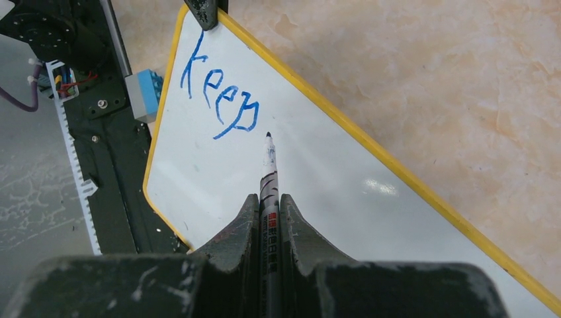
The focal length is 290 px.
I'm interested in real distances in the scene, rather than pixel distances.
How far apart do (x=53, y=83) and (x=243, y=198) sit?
1.323 ft

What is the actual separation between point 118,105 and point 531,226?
0.58 metres

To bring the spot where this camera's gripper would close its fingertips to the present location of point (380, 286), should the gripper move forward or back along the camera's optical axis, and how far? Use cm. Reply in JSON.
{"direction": "back", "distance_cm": 11.6}

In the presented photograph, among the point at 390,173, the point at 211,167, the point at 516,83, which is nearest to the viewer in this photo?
the point at 390,173

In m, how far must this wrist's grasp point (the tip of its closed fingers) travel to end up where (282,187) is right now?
0.09

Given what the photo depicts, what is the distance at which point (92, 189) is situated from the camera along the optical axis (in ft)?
1.38

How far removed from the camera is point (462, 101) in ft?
1.23

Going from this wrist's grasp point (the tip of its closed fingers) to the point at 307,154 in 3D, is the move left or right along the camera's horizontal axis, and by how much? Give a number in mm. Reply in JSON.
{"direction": "right", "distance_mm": 24}

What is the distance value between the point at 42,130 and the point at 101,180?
0.13m

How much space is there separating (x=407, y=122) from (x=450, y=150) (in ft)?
0.21

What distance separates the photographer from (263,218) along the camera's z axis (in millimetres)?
106

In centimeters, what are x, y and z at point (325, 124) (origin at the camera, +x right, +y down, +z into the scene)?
(3.0, -2.5, 19.4)

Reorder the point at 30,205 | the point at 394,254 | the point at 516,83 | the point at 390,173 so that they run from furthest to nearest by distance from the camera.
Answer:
1. the point at 30,205
2. the point at 516,83
3. the point at 394,254
4. the point at 390,173

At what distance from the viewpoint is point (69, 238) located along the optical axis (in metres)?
0.42

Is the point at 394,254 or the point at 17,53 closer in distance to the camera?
the point at 394,254

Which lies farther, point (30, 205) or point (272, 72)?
point (30, 205)

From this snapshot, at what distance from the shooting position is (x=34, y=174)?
43.4 centimetres

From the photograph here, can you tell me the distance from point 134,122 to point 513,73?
0.53 meters

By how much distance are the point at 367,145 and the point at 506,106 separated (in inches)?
12.34

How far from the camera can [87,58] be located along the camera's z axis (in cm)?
40.2

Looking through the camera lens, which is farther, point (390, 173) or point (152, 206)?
point (152, 206)

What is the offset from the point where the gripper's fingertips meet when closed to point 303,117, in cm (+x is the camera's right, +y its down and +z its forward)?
(2.0, -5.0, 4.8)

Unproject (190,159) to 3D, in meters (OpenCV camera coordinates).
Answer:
(-0.092, -0.002, 0.291)

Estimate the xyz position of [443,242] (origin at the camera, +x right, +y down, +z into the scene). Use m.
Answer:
(0.108, 0.054, 0.188)

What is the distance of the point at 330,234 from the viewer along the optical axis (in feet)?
0.77

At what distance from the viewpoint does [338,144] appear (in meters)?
0.20

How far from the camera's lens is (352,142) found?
192mm
